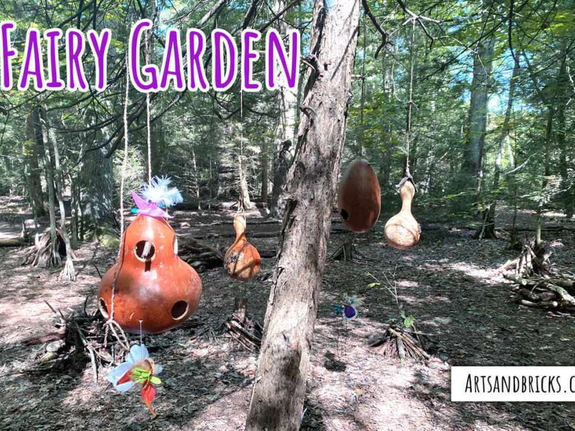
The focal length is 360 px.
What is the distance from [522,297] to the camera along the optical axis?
19.1 ft

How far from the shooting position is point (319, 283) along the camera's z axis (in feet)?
6.86

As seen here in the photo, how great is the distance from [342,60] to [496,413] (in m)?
3.39

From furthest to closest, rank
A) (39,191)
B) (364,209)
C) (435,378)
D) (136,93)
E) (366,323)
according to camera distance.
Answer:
(39,191)
(136,93)
(366,323)
(435,378)
(364,209)

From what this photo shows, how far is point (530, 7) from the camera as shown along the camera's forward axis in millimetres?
4238

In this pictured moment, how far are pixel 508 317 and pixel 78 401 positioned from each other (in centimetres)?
560

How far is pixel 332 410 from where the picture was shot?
10.9 feet

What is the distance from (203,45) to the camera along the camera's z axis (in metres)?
2.67

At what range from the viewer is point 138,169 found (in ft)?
52.5

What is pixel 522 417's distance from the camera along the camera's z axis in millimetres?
3151

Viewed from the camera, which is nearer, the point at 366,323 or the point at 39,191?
the point at 366,323

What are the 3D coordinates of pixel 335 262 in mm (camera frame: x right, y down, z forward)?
(1147, 1111, 8371)

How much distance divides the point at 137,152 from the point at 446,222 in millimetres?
13784

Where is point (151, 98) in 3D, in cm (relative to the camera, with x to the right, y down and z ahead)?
(-97, -84, 259)

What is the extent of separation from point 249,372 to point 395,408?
157 centimetres

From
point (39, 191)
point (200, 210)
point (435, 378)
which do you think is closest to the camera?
point (435, 378)

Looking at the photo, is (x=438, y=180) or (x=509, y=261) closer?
(x=509, y=261)

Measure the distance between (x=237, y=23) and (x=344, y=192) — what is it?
8.17 meters

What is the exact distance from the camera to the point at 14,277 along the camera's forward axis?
24.5ft

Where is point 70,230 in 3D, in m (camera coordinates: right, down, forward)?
(-5.91, 0.42, 9.87)

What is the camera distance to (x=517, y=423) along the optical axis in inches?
121

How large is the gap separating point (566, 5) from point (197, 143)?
13.1 metres

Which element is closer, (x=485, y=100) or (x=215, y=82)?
(x=215, y=82)
